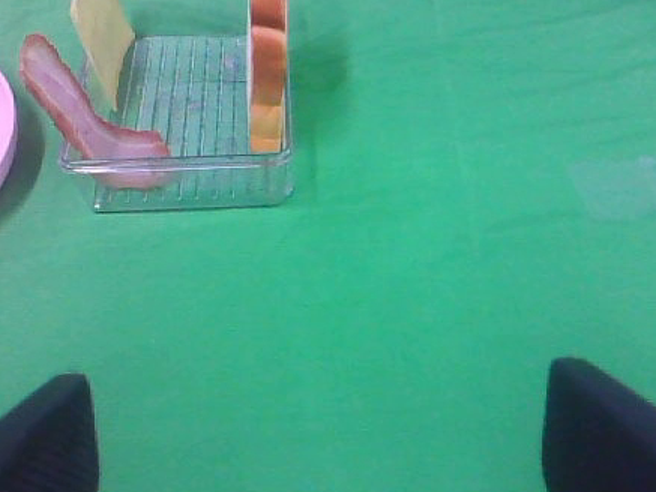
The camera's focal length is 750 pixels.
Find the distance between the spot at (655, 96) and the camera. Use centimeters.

52.2 cm.

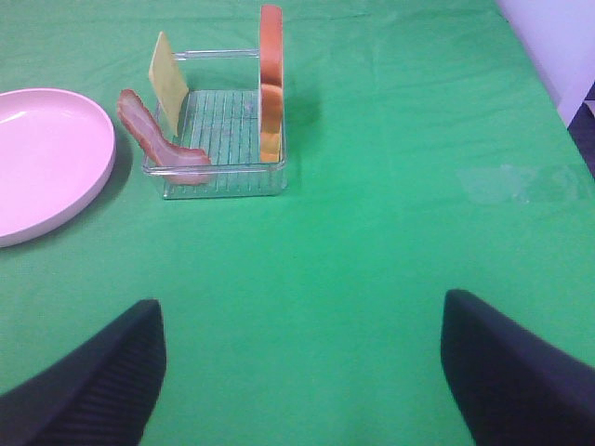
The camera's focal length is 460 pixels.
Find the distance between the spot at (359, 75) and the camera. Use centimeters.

58.2 cm.

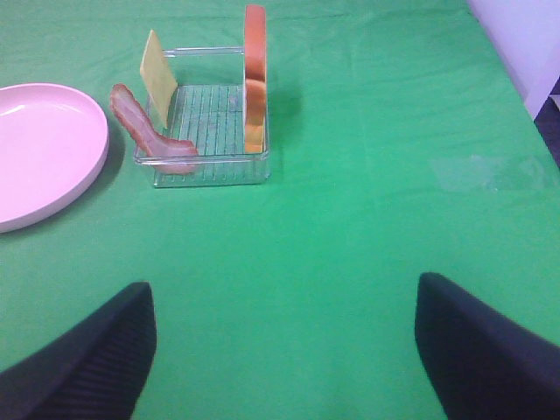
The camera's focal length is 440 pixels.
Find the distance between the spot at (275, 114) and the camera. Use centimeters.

52.9 cm.

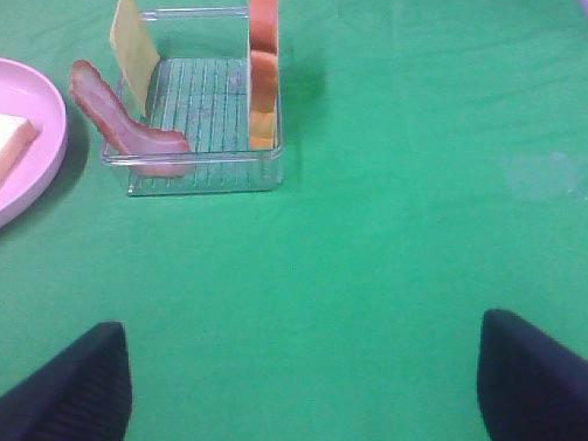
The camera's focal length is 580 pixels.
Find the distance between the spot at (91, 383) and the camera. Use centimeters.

9.9 cm.

